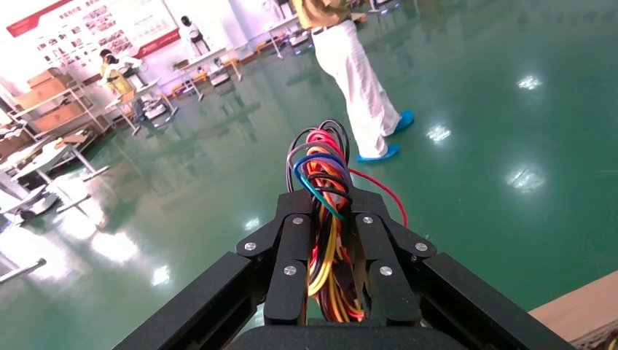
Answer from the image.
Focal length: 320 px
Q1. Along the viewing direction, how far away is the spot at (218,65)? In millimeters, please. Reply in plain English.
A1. From where the picture was taken, the spot at (218,65) is about 5384 mm away.

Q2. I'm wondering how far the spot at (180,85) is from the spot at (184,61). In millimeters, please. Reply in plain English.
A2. From the spot at (184,61) to the spot at (180,85) it is 399 mm.

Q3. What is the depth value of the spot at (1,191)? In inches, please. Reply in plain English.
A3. The spot at (1,191) appears at a camera distance of 141.4 in.

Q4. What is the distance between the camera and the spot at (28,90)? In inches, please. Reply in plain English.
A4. The spot at (28,90) appears at a camera distance of 181.0 in.

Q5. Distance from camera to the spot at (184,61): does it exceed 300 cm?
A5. yes

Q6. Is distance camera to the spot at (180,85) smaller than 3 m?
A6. no

